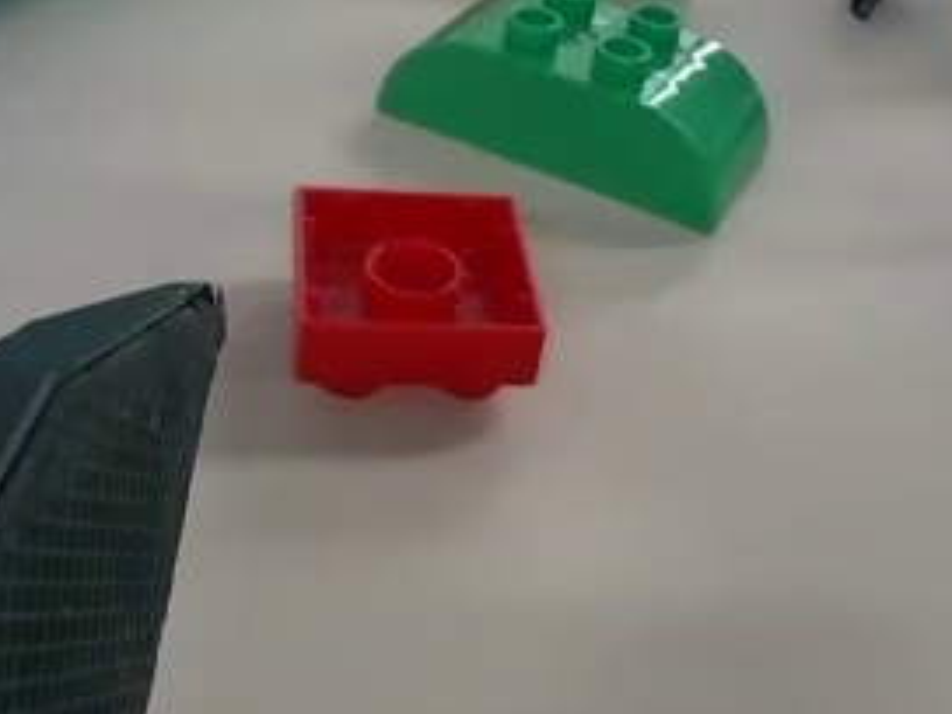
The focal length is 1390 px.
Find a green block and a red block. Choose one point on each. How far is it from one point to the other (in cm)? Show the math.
Green block: pixel (600, 92), depth ≈ 22.8 cm
Red block: pixel (421, 299), depth ≈ 18.2 cm
Gap in the image plane ≈ 4.0 cm
Depth gap = 22.8 − 18.2 = 4.6 cm
Distance = √(gap in the image plane² + depth gap²) = √(4.0² + 4.6²) = 6.1 cm
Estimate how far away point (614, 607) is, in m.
0.162
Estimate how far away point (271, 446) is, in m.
0.174
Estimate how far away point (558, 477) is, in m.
0.178
